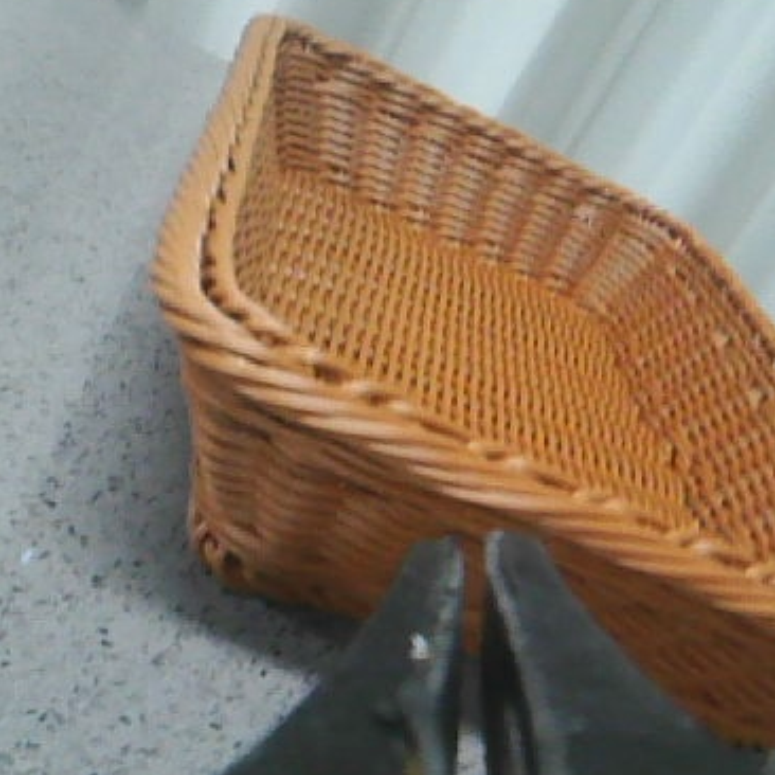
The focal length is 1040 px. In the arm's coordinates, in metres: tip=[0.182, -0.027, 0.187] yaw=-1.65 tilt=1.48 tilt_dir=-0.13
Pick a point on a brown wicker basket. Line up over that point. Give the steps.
Brown wicker basket: pixel (492, 354)
Spot straight below the gripper: below the image
Offset right in the image ~ 0.056 m
Offset up in the image ~ 0.265 m
Image right, in the arm's axes = (cos(yaw), sin(yaw)) = (cos(-1.65), sin(-1.65)) = (-0.079, -0.997)
Image up, in the arm's axes = (-sin(yaw), cos(yaw)) = (0.997, -0.079)
Move = offset right * image right + offset up * image up = 0.056 * (-0.079, -0.997) + 0.265 * (0.997, -0.079) = (0.260, -0.077) m
Target = tip + move = (0.182, -0.027) + (0.260, -0.077) = (0.442, -0.104) m
Length of the move = sqrt(0.260**2 + (-0.077)**2) = 0.271 m
Already lined up (within 0.02 m)? 0.271 >= 0.02, so no
